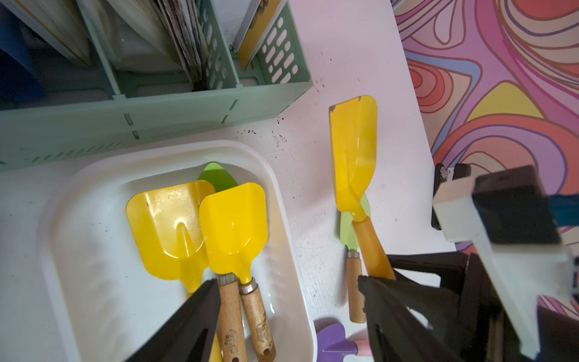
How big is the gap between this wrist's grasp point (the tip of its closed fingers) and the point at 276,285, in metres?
0.162

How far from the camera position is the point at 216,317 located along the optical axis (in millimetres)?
93

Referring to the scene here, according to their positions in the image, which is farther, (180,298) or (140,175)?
(180,298)

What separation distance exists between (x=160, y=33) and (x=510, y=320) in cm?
30.9

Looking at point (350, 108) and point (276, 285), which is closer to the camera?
point (350, 108)

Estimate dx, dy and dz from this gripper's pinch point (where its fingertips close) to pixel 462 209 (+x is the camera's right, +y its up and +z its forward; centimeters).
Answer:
(10.4, 3.3, 2.7)

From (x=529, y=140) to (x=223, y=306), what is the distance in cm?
62.7

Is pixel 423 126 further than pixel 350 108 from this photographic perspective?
Yes

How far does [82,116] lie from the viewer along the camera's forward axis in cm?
12.2

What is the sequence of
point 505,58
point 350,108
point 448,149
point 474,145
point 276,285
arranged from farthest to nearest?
1. point 448,149
2. point 474,145
3. point 505,58
4. point 276,285
5. point 350,108

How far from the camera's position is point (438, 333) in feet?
0.446

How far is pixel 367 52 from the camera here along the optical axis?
16.58 inches

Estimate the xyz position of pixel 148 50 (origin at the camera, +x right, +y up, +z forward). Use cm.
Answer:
(-13.4, 11.2, 19.0)

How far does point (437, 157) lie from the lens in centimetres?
56.1

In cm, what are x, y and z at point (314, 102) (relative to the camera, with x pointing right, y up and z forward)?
(4.0, 11.6, 33.0)

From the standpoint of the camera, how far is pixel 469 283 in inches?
6.07

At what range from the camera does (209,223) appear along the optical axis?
0.628ft

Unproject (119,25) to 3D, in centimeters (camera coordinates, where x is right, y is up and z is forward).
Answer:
(-13.2, 11.0, 15.6)

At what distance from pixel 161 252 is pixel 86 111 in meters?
0.124

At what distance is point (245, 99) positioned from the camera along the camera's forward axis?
7.34 inches

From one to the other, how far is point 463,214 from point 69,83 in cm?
32.1

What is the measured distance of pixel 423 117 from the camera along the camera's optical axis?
22.17 inches

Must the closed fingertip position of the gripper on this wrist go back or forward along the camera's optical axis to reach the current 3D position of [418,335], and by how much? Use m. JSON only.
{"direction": "back", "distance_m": 0.032}

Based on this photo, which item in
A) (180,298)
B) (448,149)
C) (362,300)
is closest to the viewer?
(180,298)

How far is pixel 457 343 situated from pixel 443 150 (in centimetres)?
54.5

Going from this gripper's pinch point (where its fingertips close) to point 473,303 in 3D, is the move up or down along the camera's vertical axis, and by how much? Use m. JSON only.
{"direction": "down", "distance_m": 0.030}

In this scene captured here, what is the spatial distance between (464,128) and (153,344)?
2.161 ft
